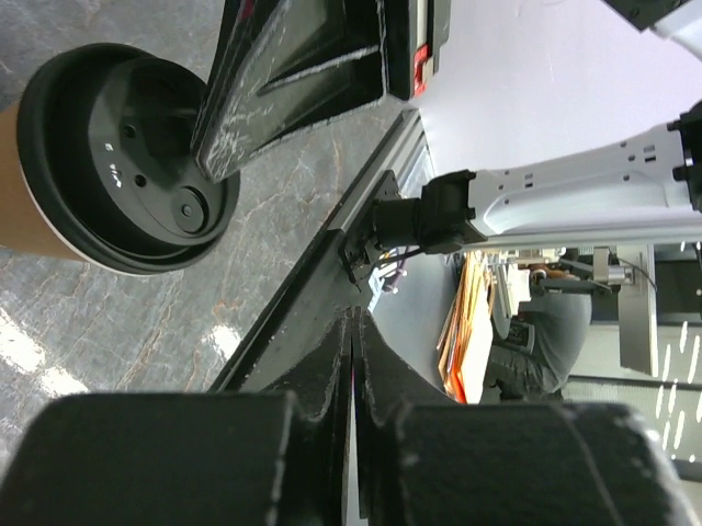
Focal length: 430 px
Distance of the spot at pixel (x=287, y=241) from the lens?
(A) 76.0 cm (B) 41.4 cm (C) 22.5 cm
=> (B)
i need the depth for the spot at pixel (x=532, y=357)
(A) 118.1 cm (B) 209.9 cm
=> (B)
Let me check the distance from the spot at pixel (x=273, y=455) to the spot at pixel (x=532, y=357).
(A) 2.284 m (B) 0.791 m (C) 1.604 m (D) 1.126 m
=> (A)
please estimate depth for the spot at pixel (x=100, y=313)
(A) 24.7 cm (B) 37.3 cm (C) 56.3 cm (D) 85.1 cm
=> (A)
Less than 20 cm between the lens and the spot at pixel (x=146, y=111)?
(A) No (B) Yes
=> (B)
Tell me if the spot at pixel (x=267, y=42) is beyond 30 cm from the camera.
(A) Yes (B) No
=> (B)
